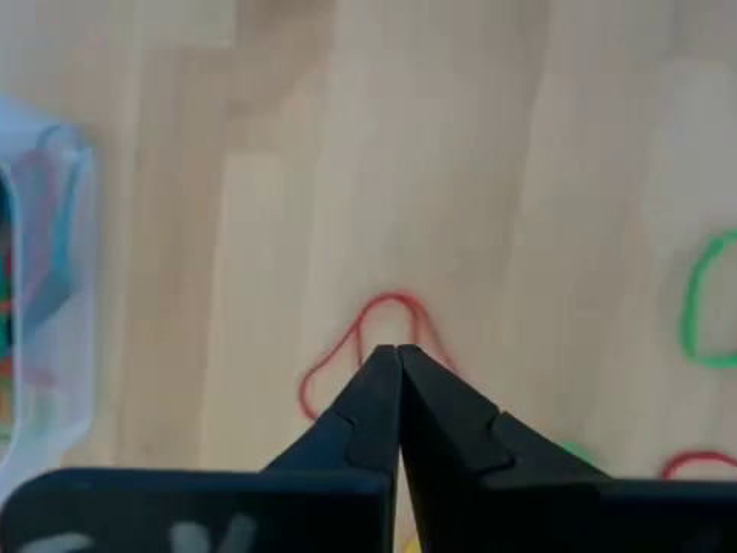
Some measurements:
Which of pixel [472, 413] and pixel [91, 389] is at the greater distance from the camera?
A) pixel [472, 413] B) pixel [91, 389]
B)
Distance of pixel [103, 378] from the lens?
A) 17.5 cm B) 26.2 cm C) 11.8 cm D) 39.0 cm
B)
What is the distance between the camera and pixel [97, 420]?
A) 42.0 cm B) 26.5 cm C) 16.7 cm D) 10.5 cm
B)
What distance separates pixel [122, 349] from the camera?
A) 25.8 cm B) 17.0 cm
A)
